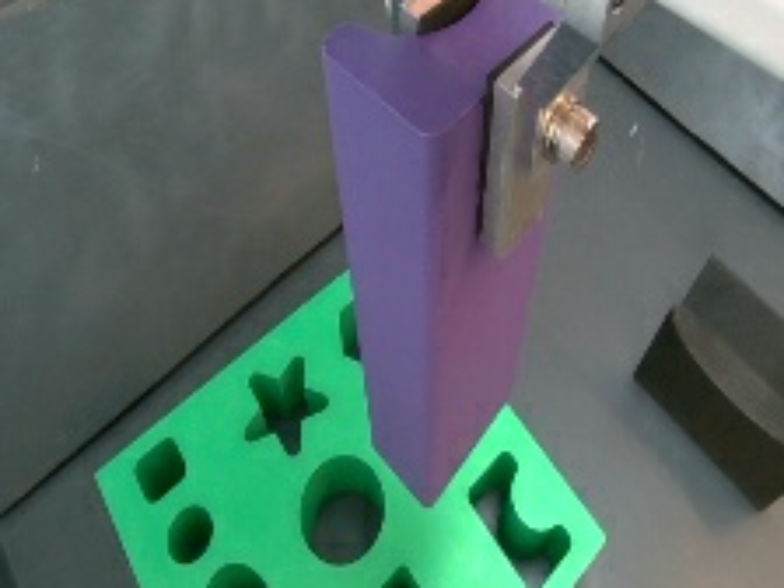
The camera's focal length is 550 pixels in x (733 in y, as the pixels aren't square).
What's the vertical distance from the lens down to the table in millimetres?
388 millimeters
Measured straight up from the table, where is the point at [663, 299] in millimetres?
0 millimeters
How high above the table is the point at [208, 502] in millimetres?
49 millimeters
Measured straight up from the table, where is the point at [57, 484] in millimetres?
0 millimeters
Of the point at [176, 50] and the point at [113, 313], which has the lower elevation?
The point at [113, 313]
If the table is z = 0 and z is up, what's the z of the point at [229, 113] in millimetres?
108 millimeters
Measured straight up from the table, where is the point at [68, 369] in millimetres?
47 millimeters
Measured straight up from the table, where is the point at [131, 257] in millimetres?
74 millimeters
